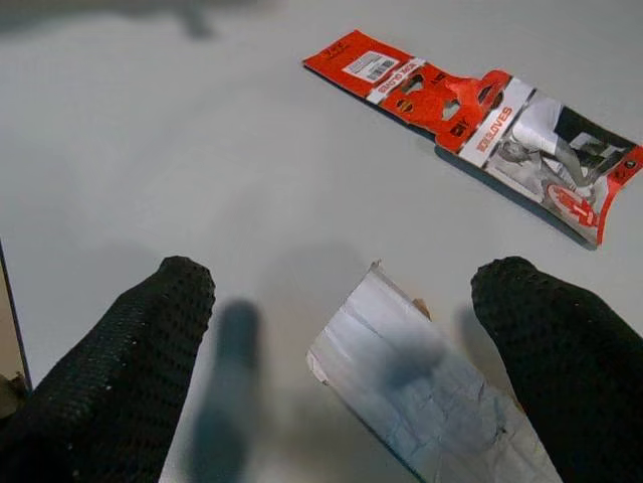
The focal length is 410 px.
- How far off is the silver foil scrap near x=422, y=386 from whoever took this picture in cm?
= 10.4
- camera distance: the spot at x=274, y=262 less than the spot at x=506, y=323? (yes/no)
= No.
- between the spot at x=594, y=439 and the spot at x=527, y=90 which is further from camera
= spot at x=527, y=90
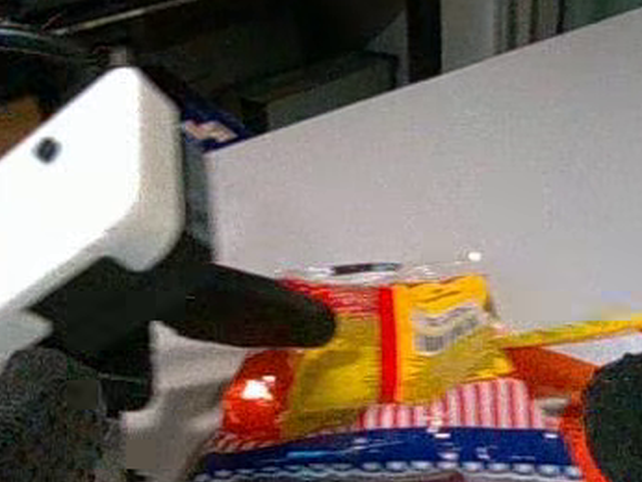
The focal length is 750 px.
- How far off is the spot at x=407, y=262 from whoever took this picture in cm?
= 32.6
- camera distance: the snack wrapper near x=407, y=369 less than the spot at x=295, y=277? (yes/no)
= Yes.
- between the spot at x=295, y=351 and the spot at x=268, y=451 which is further from camera
= spot at x=295, y=351
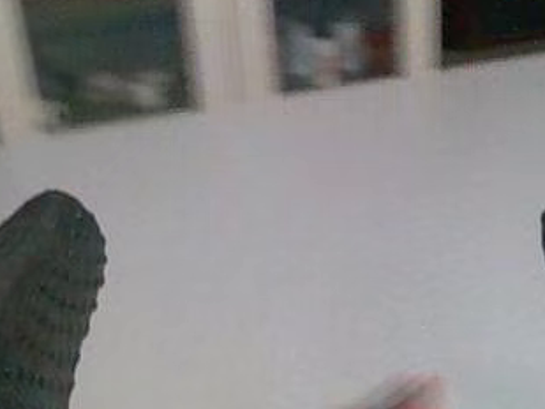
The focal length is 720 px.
- How far off is the spot at x=341, y=18 from whoever took this picture in cm?
= 110.9
- camera distance: the spot at x=171, y=111 less than the spot at x=92, y=238? (yes/no)
= No.
- between the spot at x=425, y=374 and the spot at x=83, y=298 which is further from camera
= spot at x=425, y=374
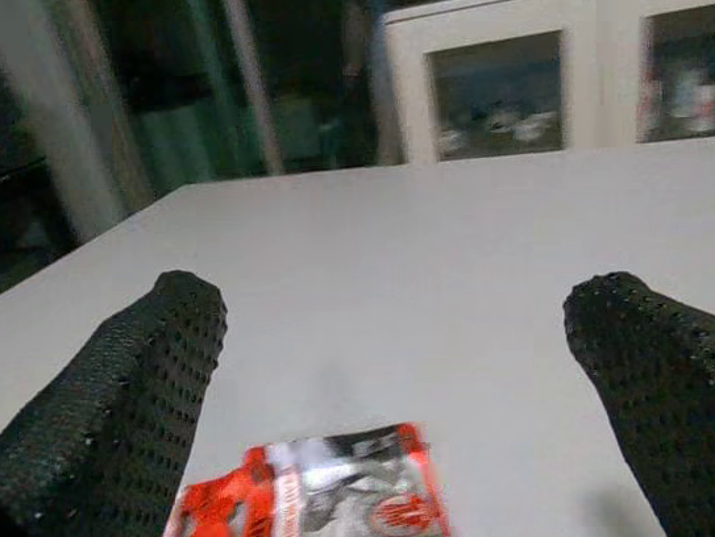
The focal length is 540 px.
- How far off is the red wrapper near x=311, y=503 from whoever took this picture in cm?
= 21.7
- camera distance: the spot at x=510, y=25 less than the spot at x=423, y=473? (yes/no)
= No.
- between the spot at x=132, y=338 and the spot at x=462, y=148 which is further from camera
= spot at x=462, y=148
